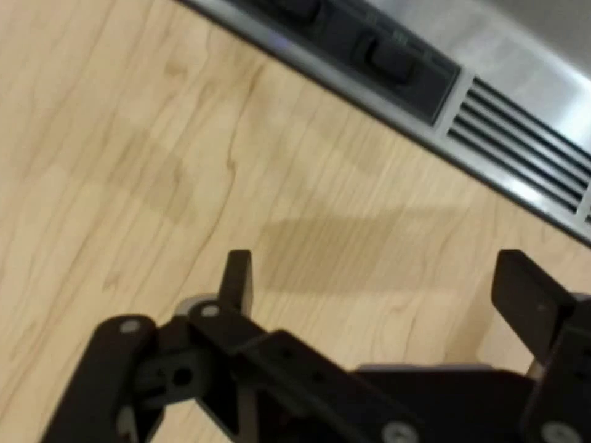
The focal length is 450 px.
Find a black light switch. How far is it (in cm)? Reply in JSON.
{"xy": [389, 60], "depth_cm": 18.5}
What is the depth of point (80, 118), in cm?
16.5
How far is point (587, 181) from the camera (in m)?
0.22
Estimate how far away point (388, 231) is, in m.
0.20
